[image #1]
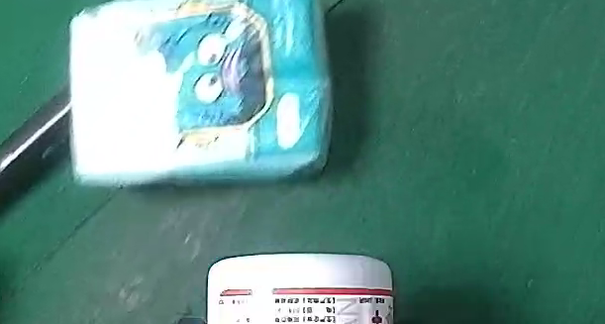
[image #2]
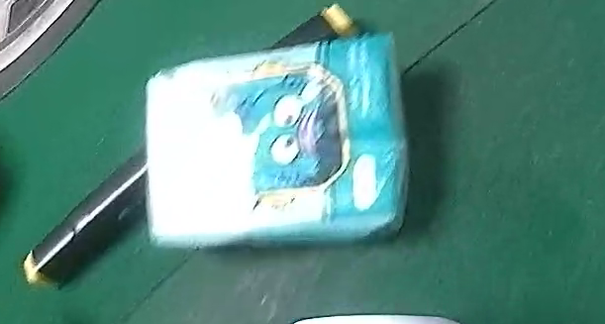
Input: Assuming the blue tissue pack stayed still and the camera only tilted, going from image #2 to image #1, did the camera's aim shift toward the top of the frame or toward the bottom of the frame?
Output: toward the bottom of the frame
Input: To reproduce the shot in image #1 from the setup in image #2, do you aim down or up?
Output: down
